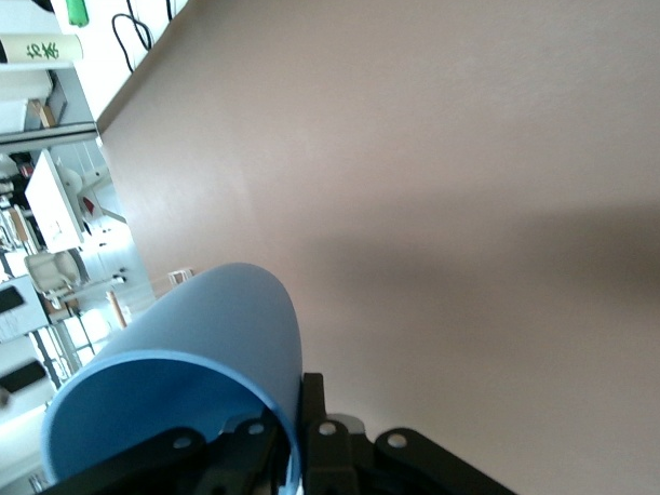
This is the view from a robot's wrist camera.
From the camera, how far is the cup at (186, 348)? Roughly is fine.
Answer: 11 cm or so.
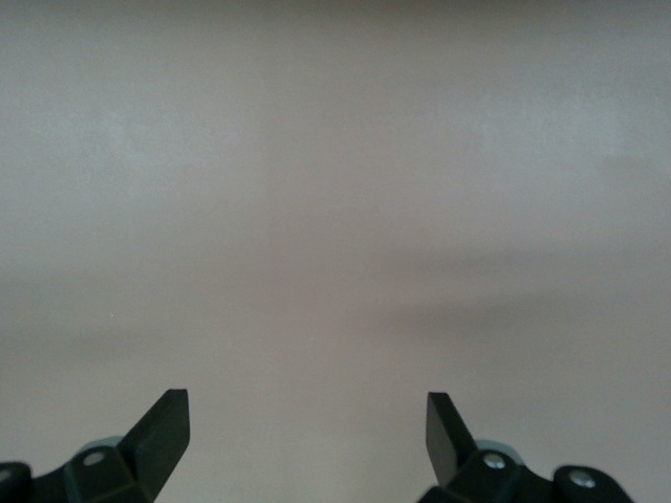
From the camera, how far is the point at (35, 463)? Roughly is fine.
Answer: 59 cm or so.
